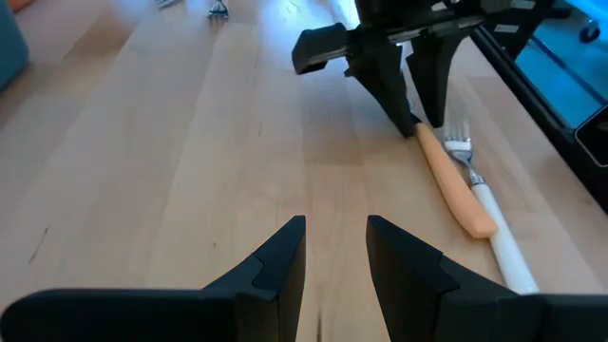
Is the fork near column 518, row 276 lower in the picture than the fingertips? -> yes
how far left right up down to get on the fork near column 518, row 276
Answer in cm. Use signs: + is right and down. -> (12.2, 7.0)
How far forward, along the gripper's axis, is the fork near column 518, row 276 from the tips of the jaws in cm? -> 6.1
